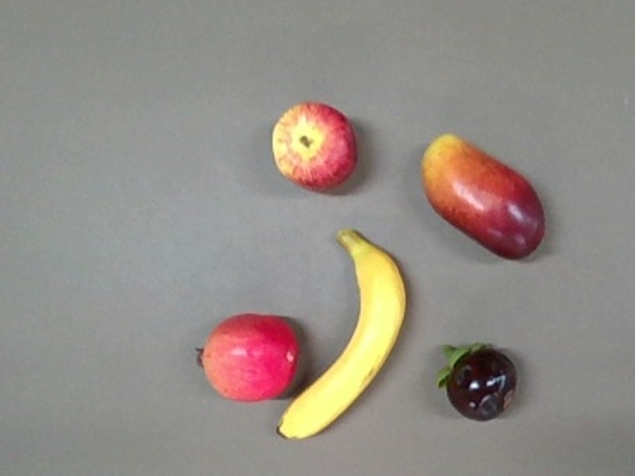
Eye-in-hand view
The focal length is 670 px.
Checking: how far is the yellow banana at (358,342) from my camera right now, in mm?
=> From the viewpoint of this photo, the yellow banana at (358,342) is 566 millimeters away.
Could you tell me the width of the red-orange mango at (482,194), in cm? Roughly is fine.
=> The breadth of the red-orange mango at (482,194) is about 6 centimeters.
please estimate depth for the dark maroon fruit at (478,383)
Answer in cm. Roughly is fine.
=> Measured from the camera, the dark maroon fruit at (478,383) is 54 centimeters away.
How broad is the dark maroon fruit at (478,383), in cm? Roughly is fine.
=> The estimated width of the dark maroon fruit at (478,383) is 6 centimeters.
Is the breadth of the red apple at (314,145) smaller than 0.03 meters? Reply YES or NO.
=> NO
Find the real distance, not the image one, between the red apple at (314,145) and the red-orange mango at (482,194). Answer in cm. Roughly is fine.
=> Straight-line distance, the red apple at (314,145) to the red-orange mango at (482,194): 14 centimeters.
